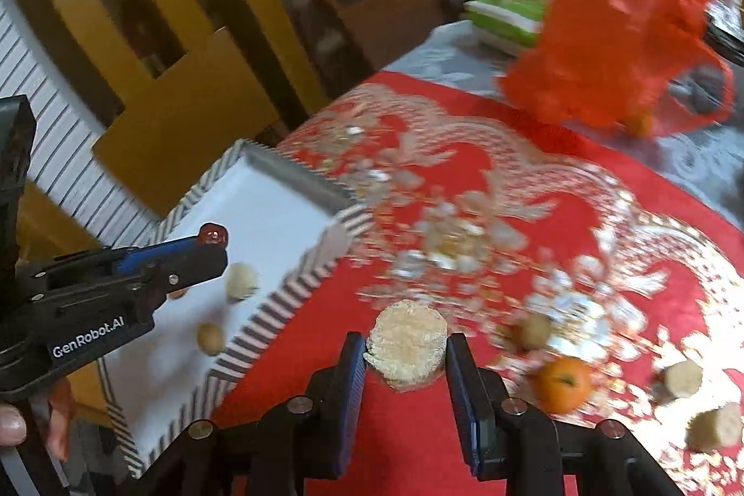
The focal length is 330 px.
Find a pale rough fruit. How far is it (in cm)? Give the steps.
Location: (408, 335)
Opposite edges: (390, 383), (426, 306)
Span in the image = sqrt((426 - 390)^2 + (383 - 306)^2) = 85 px
Real span ≈ 3.2 cm
Depth = focal length * real span / span in the image = 330 * 3.2 / 85 = 12.4 cm
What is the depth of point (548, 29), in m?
0.245
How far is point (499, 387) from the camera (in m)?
0.087
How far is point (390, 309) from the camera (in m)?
0.125
